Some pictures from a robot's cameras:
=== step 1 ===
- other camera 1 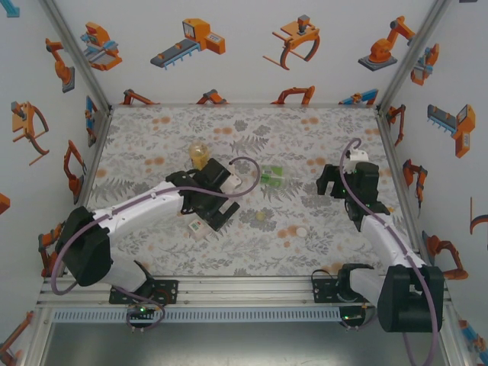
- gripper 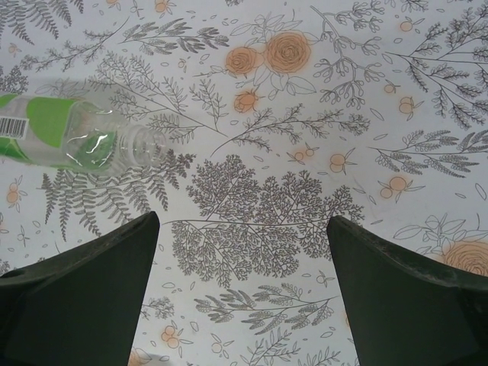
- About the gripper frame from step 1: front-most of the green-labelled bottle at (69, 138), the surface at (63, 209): The green-labelled bottle at (69, 138).
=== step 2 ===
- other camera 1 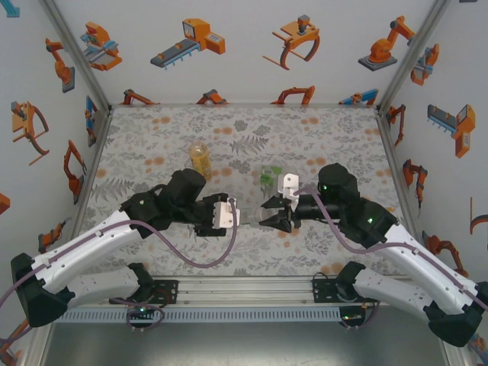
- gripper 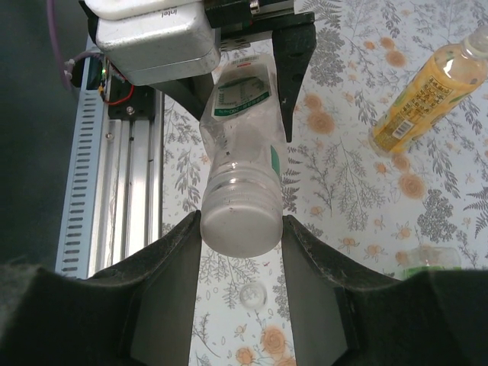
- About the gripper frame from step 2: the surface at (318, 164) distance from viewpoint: 46.6cm.
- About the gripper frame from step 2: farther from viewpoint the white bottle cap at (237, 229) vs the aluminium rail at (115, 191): The aluminium rail.
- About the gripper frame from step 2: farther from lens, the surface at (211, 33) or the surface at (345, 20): The surface at (345, 20).
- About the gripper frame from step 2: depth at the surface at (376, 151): 48.3cm.
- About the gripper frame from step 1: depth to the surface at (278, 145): 24.8cm.
